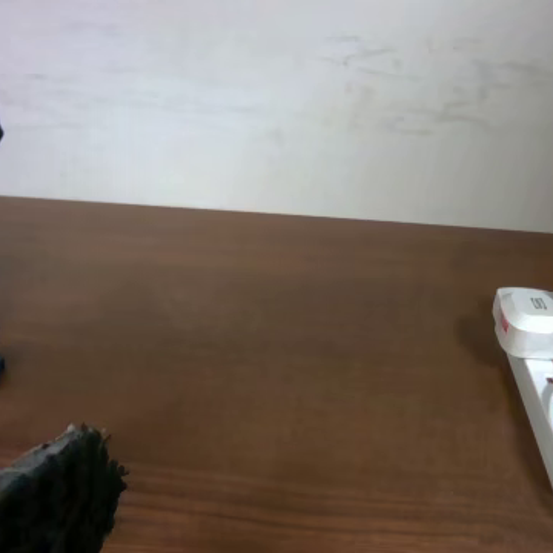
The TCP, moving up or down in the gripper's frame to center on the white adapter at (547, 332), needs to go 11 cm down.
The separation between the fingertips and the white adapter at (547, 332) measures 29 cm.
